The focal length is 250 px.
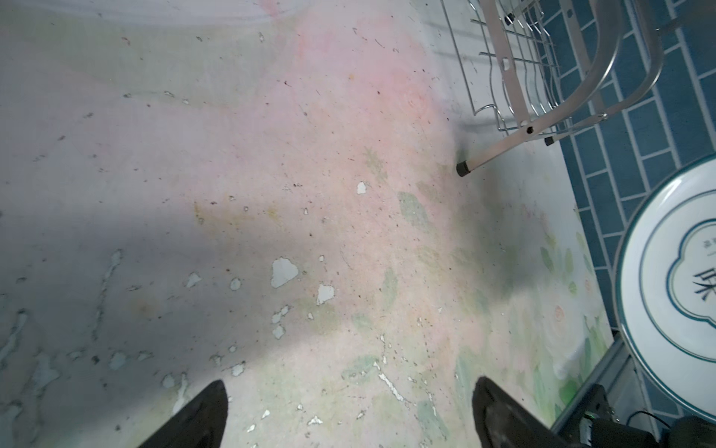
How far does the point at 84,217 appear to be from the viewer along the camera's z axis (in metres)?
0.126

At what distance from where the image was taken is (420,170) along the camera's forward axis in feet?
0.875

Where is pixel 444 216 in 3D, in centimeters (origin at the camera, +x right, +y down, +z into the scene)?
(10.3, -2.3, 27.5)

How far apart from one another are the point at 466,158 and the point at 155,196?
32.0 centimetres

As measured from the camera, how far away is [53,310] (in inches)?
4.55

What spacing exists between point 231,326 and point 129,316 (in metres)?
0.049

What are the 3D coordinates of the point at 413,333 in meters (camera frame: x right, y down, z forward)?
(0.057, 0.079, 0.225)

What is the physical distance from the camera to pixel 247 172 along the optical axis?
17.2 centimetres

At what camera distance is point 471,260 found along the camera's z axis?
0.946 feet

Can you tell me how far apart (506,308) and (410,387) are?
17.4 centimetres

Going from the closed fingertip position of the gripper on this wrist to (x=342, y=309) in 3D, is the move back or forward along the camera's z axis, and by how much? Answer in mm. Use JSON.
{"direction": "forward", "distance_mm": 97}

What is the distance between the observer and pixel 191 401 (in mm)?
127

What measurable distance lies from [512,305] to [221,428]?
0.341m

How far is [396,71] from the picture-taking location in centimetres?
27.4

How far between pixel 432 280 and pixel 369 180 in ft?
0.363

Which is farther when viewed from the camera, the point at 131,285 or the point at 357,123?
the point at 357,123

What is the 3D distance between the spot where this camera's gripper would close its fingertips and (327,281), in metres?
0.098

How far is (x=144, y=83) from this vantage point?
149mm

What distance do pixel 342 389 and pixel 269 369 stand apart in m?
0.057

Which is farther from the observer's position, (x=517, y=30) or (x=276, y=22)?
(x=517, y=30)

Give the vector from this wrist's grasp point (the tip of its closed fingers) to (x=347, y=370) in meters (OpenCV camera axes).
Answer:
(-0.002, 0.040, 0.091)

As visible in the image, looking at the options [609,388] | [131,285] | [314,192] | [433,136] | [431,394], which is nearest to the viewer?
[131,285]

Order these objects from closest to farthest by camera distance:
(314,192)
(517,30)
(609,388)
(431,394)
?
(314,192)
(431,394)
(609,388)
(517,30)

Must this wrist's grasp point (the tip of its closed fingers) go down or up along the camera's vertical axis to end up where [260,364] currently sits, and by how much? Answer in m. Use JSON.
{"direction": "down", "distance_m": 0.022}

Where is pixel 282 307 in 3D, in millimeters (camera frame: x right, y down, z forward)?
(-46, 43, 169)

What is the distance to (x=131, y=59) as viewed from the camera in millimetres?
148

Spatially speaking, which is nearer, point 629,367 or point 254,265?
point 254,265
